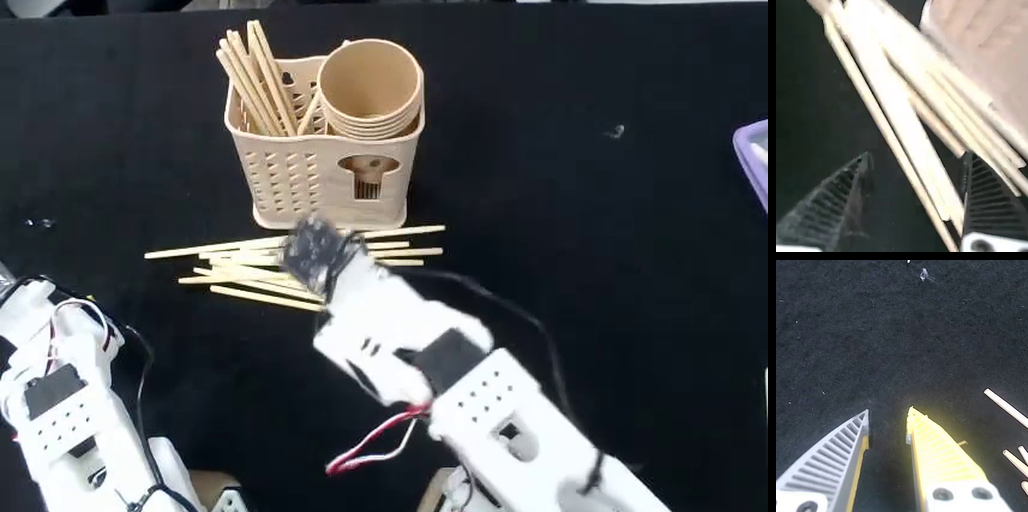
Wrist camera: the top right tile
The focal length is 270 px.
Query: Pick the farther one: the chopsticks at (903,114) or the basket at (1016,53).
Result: the chopsticks
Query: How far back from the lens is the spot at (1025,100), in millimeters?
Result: approximately 181 millimeters
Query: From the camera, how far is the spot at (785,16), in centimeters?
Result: approximately 20.5 centimeters
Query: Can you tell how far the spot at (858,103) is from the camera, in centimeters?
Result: approximately 20.2 centimeters
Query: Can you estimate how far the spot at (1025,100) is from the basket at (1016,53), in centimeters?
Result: approximately 3.6 centimeters
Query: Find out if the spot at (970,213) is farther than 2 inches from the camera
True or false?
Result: true
